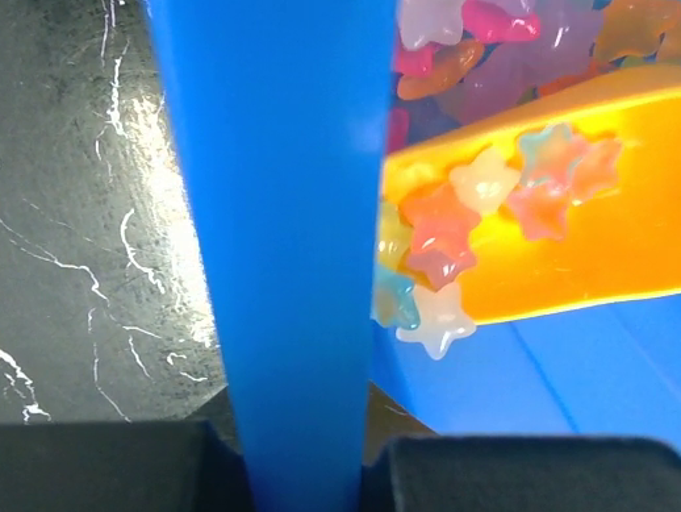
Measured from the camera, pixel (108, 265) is 21.6 cm away.
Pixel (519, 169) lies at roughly 13.3 cm from the camera.
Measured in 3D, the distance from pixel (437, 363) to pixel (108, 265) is 14.3 cm.
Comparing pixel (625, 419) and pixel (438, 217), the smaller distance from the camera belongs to pixel (438, 217).
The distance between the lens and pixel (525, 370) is 16.7 cm.
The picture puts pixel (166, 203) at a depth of 21.1 cm.
